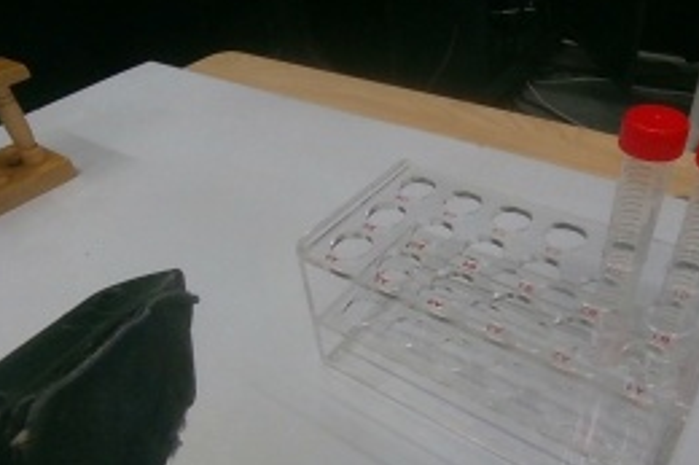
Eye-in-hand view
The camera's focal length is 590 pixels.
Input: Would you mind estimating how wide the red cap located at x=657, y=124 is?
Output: 1.9 cm
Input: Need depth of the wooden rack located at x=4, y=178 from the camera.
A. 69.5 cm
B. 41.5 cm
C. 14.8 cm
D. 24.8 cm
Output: B.
